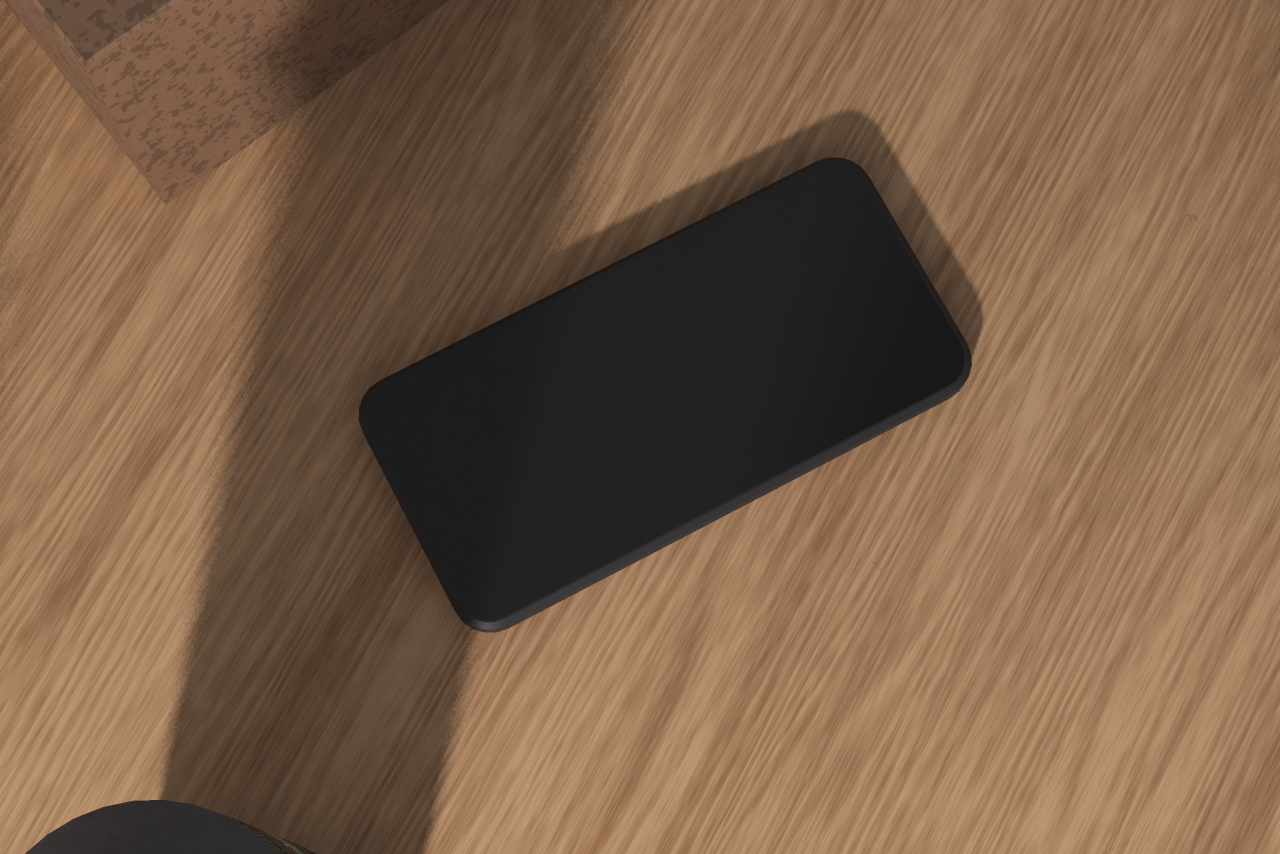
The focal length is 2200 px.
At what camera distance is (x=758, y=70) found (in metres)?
0.57

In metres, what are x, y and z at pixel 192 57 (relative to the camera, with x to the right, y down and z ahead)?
(-0.103, -0.085, 0.504)

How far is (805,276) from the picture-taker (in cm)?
55.0

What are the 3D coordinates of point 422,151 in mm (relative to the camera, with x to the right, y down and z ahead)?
(-56, -71, 565)

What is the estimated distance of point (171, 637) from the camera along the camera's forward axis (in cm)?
53.4

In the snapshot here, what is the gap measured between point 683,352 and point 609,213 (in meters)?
0.04

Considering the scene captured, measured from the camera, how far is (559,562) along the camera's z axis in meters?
0.53

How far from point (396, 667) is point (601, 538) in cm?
5.9

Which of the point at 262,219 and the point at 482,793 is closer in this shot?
the point at 482,793

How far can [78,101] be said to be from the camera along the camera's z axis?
0.57 meters

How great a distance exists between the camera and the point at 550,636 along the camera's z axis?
1.757 ft

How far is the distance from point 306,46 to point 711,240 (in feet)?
0.36

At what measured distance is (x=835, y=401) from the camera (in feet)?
1.78

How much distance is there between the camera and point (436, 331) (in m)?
0.55

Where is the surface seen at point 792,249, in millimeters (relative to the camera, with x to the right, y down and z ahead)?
(38, -45, 552)

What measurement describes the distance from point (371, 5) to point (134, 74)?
7.5 cm

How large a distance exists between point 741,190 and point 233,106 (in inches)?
5.09

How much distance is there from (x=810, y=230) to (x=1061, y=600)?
11.1 centimetres

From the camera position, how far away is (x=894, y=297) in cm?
54.9
